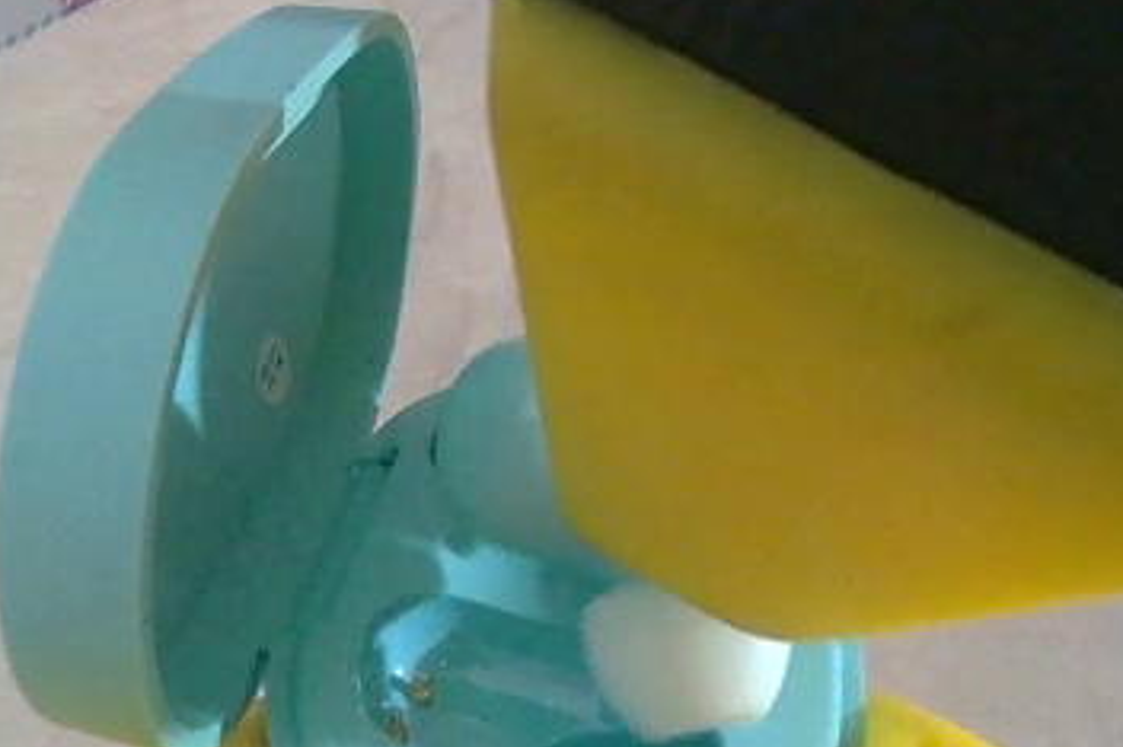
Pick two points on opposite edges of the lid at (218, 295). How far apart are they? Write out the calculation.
True span ≈ 4.6 cm
Edges: (109, 734), (290, 10)
Span in pixels = √((290 - 109)² + (734 - 10)²) = 746 px
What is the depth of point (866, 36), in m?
0.037
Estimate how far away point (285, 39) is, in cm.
8.0
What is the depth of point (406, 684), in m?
0.075
